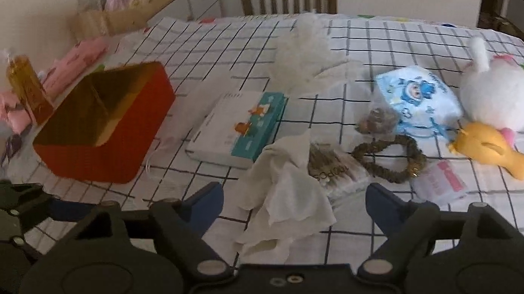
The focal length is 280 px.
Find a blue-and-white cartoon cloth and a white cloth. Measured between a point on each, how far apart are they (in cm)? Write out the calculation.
Blue-and-white cartoon cloth: pixel (429, 108), depth: about 32.6 cm
White cloth: pixel (292, 207), depth: about 21.9 cm
Offset in the image plane: about 18.9 cm
Depth offset = 32.6 - 21.9 = 10.7 cm
Straight-line distance = sqrt(offset in the image plane^2 + depth offset^2) = sqrt(18.9^2 + 10.7^2) = 21.7 cm
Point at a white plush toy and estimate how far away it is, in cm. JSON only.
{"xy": [495, 91], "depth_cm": 25.9}
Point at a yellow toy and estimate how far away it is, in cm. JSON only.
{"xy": [479, 142], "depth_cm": 25.2}
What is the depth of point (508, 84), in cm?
25.1
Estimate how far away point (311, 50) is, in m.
0.454
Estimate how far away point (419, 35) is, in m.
0.497
